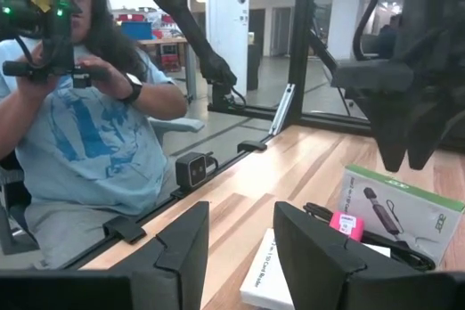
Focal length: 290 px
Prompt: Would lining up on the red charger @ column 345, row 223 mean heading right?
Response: Yep.

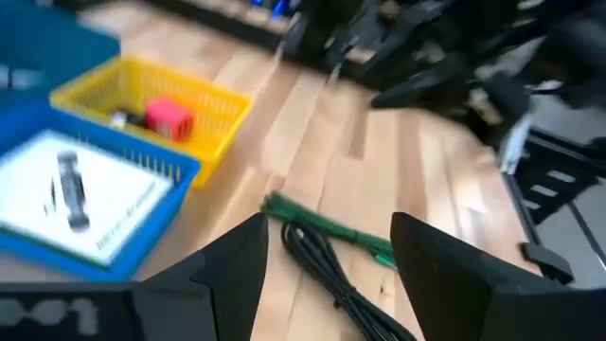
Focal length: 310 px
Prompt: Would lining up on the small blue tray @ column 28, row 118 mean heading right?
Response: Nope.

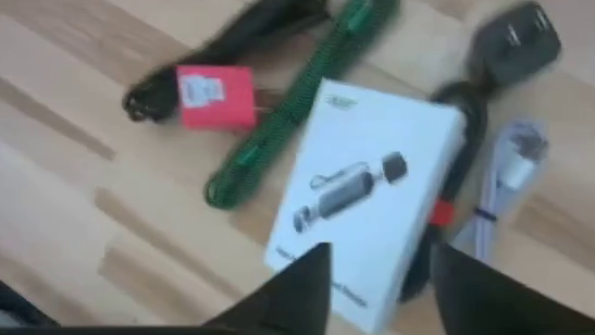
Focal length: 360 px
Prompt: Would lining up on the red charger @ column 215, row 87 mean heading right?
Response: Nope.

